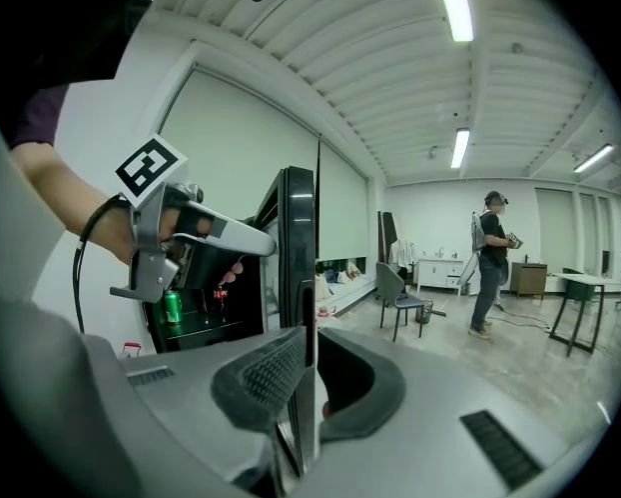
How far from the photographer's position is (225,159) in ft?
3.243

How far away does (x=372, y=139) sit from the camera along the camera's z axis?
7.249ft

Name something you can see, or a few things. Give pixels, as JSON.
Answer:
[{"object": "green can", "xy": [174, 306]}]

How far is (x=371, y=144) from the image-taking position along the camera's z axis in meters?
2.348

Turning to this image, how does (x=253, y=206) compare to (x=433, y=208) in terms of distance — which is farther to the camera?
(x=433, y=208)

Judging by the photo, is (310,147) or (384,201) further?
(384,201)

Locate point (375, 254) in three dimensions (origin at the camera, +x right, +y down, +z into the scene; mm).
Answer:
(1364, 112, 2990)

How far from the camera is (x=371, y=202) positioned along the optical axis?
305.9cm

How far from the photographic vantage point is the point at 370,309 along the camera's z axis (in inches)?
84.13

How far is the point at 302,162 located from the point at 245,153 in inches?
28.57

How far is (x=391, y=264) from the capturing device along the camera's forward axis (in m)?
2.660

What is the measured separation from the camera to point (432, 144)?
6.449 feet

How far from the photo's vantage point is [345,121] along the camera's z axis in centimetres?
186.4

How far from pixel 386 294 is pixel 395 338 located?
497 mm

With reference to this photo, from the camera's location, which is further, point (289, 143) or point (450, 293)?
point (450, 293)

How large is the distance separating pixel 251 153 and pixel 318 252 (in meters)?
1.307

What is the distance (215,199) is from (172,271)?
1.081 metres

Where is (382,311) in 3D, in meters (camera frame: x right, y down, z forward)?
(0.853, 0.734, 1.596)
